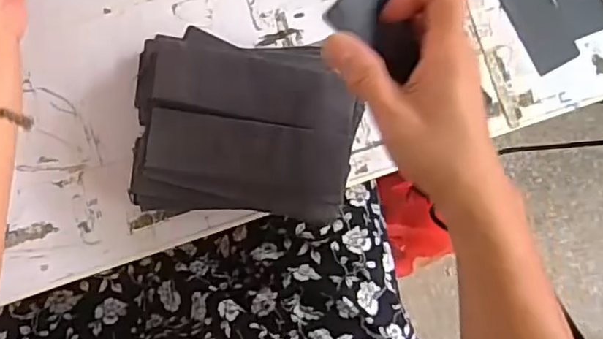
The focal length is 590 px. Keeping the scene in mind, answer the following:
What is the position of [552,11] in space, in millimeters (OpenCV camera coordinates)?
(229, -147, 559)

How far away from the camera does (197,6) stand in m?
0.483

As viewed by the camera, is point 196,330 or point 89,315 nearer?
point 196,330

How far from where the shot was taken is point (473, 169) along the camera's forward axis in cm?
34.3

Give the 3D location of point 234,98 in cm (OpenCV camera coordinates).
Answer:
(-4.9, -5.2, 42.4)

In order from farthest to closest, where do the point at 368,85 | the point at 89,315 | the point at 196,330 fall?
the point at 89,315, the point at 196,330, the point at 368,85

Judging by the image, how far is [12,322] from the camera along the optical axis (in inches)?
21.43

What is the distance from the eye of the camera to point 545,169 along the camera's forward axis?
4.680 ft

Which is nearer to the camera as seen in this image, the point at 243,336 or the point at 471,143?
the point at 471,143

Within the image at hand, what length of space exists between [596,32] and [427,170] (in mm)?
328

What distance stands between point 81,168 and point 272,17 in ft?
0.669

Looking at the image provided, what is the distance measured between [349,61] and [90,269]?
0.894 ft

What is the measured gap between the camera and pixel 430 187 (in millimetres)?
350

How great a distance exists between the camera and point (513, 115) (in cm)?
54.7

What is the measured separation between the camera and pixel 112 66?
0.467 m

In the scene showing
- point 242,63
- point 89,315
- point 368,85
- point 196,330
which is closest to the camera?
point 368,85

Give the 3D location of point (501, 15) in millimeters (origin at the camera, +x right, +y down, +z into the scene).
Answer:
(178, -140, 544)

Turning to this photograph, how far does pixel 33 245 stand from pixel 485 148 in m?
0.338

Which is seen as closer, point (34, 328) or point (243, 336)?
point (243, 336)

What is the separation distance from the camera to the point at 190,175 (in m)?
0.438

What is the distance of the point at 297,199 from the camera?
1.482 ft

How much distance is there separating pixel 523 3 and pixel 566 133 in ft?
3.061

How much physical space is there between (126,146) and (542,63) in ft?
1.248
